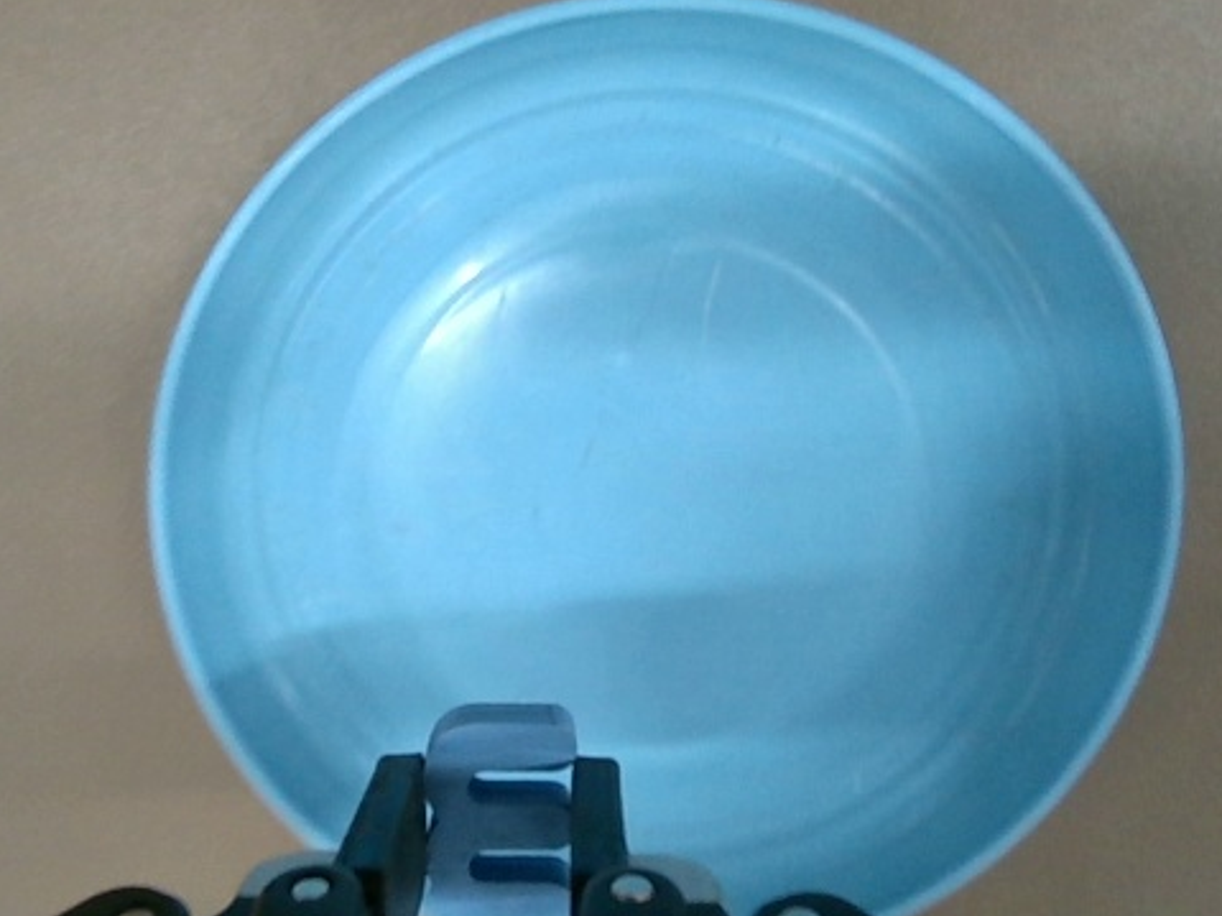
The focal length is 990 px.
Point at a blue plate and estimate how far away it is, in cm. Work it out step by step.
Pixel: (669, 371)
Endpoints: (168, 360), (1178, 525)
Apparent size = √((1178 - 168)² + (525 - 360)²) = 1023 px
Physical size ≈ 19.4 cm
Depth = focal length × physical size / apparent size = 990 × 19.4 / 1023 = 18.8 cm
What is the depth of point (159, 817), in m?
0.24
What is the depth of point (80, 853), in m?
0.25
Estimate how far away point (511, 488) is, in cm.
21.4
